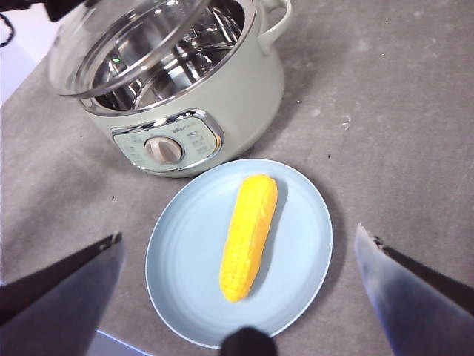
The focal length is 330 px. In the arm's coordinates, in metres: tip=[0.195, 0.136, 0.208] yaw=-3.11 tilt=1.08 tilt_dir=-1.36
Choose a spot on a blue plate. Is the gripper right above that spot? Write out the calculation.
Blue plate: pixel (304, 259)
Going straight down, the gripper lands at: (315, 349)
Offset right in the picture: about 0.001 m
Offset up in the picture: about 0.076 m
Picture right, in the arm's axes = (cos(yaw), sin(yaw)) = (cos(-3.11), sin(-3.11)) = (-1.000, -0.032)
Picture up, in the arm's axes = (-sin(yaw), cos(yaw)) = (0.032, -1.000)
Move = offset right * picture right + offset up * picture up = 0.001 * (-1.000, -0.032) + 0.076 * (0.032, -1.000) = (0.001, -0.076) m
Target = tip + move = (0.195, 0.136) + (0.001, -0.076) = (0.196, 0.060) m
Distance to move = sqrt(0.001^2 + (-0.076)^2) = 0.076 m
Lined up (within 0.02 m)? 0.076 >= 0.02, so no
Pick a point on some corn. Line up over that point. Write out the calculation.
Corn: pixel (249, 234)
Going straight down, the gripper lands at: (315, 349)
Offset right in the picture: about -0.044 m
Offset up in the picture: about 0.093 m
Picture right, in the arm's axes = (cos(yaw), sin(yaw)) = (cos(-3.11), sin(-3.11)) = (-1.000, -0.032)
Picture up, in the arm's axes = (-sin(yaw), cos(yaw)) = (0.032, -1.000)
Move = offset right * picture right + offset up * picture up = -0.044 * (-1.000, -0.032) + 0.093 * (0.032, -1.000) = (0.047, -0.092) m
Target = tip + move = (0.195, 0.136) + (0.047, -0.092) = (0.242, 0.044) m
Distance to move = sqrt(0.047^2 + (-0.092)^2) = 0.103 m
Lined up before the move (within 0.02 m)? 0.103 >= 0.02, so no
